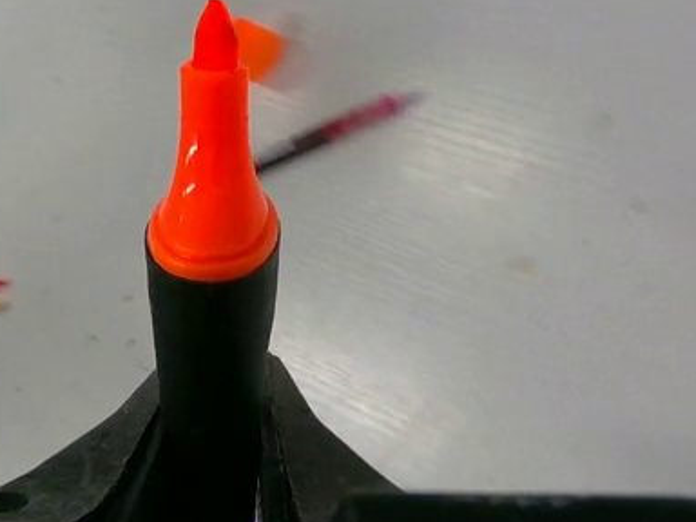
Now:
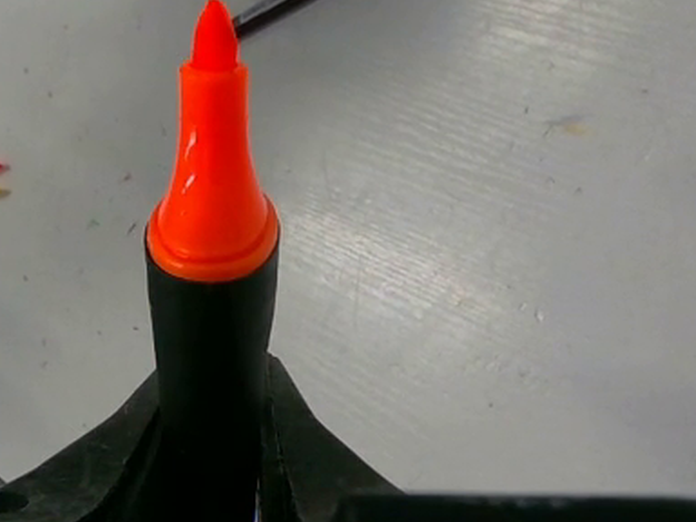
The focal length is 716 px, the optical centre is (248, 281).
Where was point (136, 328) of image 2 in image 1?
hidden
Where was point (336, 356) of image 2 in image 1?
hidden
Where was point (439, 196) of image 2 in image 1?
[417, 322]
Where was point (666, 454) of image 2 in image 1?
out of view
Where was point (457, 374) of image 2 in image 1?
[435, 479]
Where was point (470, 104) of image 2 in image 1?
[442, 245]
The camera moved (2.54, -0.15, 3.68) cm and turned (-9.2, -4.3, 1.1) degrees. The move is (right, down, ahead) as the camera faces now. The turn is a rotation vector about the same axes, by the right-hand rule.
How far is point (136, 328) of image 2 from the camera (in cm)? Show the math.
Same point in image 1: hidden, so can't triangulate
Depth by eye: about 39.3 cm
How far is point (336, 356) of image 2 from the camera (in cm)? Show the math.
Same point in image 1: hidden, so can't triangulate
Depth by eye: about 31.5 cm
